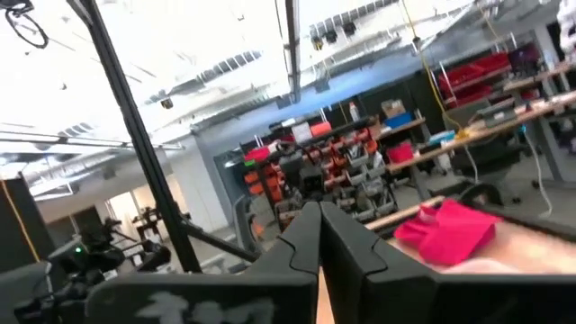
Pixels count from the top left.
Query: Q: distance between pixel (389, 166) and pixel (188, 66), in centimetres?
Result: about 282.7 centimetres
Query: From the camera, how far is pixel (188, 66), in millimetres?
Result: about 3777 millimetres
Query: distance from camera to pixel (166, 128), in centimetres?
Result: about 495.7 centimetres
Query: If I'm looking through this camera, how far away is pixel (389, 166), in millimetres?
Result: about 2478 millimetres
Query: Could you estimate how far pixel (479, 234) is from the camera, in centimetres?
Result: about 52.3 centimetres
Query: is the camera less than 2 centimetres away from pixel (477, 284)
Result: no
